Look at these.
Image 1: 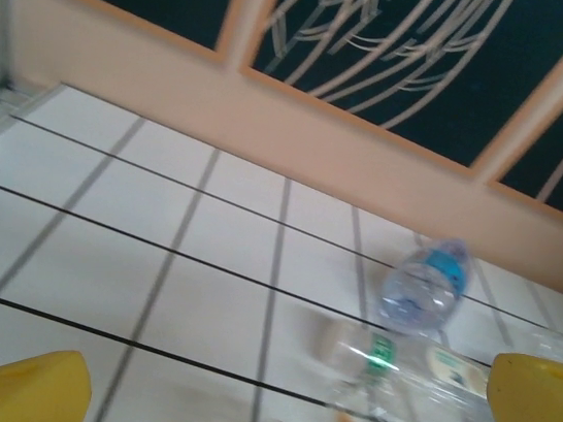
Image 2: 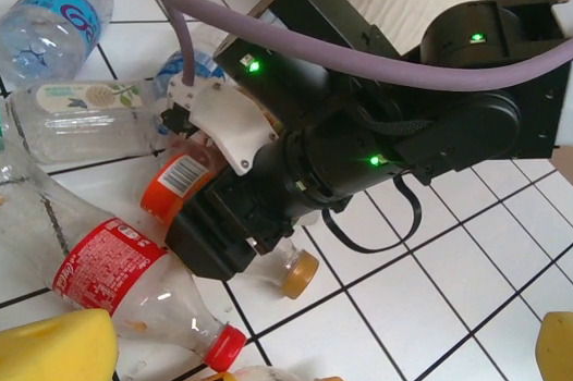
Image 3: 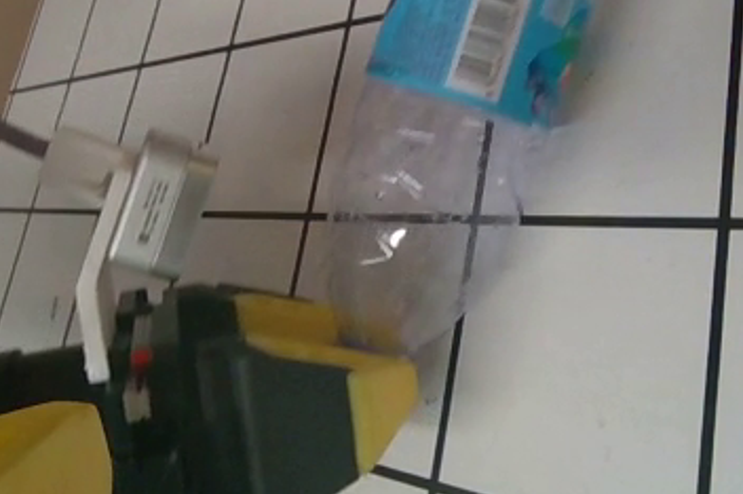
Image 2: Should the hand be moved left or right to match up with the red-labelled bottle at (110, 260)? left
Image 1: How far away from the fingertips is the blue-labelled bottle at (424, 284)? 310 mm
